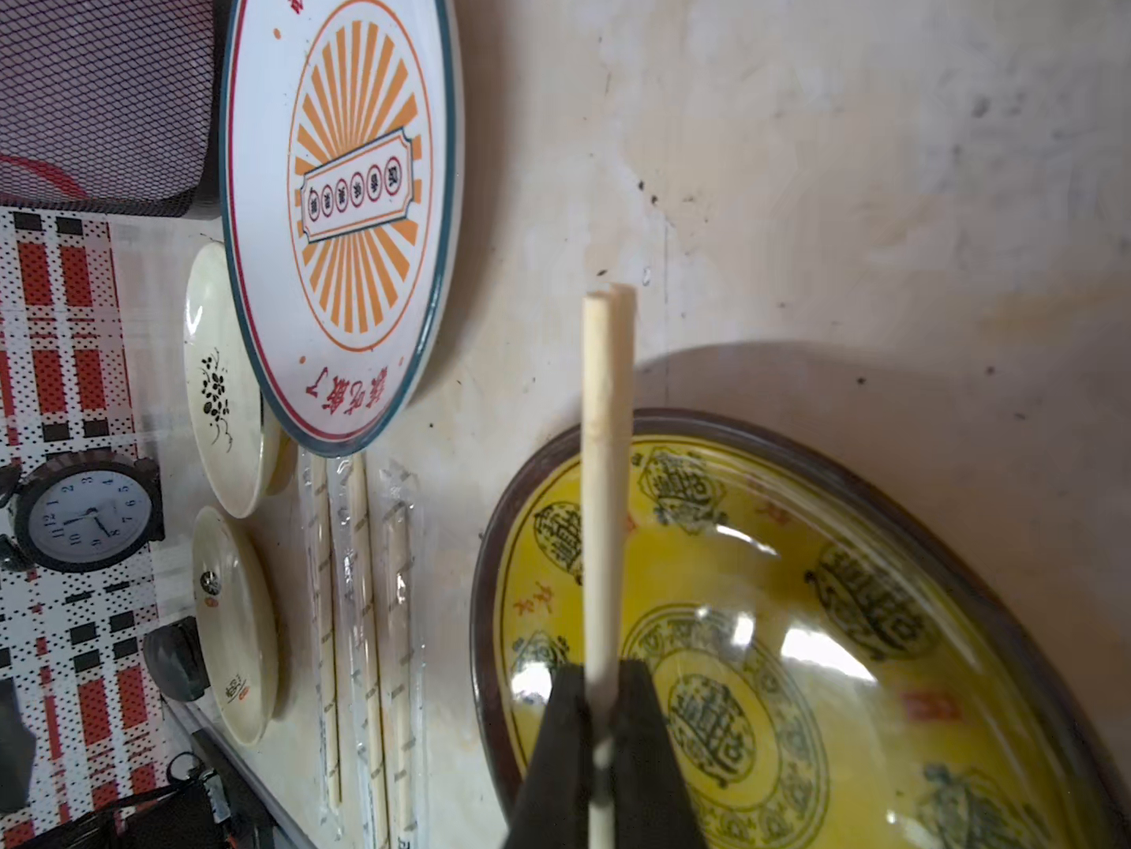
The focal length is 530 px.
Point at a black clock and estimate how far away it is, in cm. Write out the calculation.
Position in the image: (84, 509)
Opposite edges: (58, 456), (68, 571)
Span in pixels = sqrt((68 - 58)^2 + (571 - 456)^2) = 115 px
Real span: about 10.5 cm
Depth = focal length * real span / span in pixels = 530 * 10.5 / 115 = 48.4 cm
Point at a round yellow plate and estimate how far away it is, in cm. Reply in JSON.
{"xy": [884, 742], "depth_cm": 10.3}
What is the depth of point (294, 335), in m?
0.26
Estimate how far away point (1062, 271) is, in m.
0.09
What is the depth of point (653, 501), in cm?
13.2
